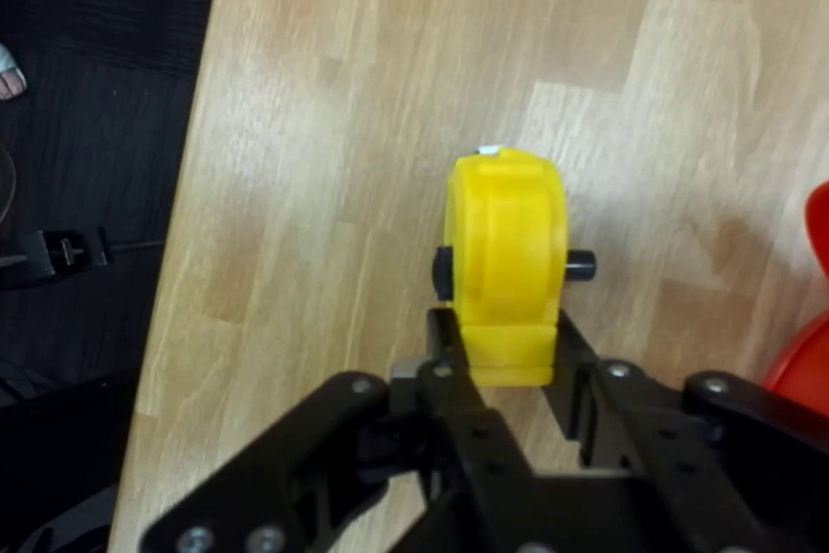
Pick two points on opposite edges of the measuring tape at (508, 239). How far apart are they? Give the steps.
Actual span ≈ 6.7 cm
Opposite edges: (506, 386), (512, 148)
Span in pixels = √((512 - 506)² + (386 - 148)²) = 238 px
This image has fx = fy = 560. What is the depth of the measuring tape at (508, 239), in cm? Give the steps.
Depth = focal length · actual span / span in pixels = 560 · 6.7 / 238 = 15.8 cm
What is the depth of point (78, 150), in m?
1.129
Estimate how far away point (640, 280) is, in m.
0.182
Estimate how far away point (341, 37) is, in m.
0.195
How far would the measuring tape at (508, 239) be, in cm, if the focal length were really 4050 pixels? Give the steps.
Depth = focal length · actual span / span in pixels = 4050 · 6.7 / 238 = 114.0 cm
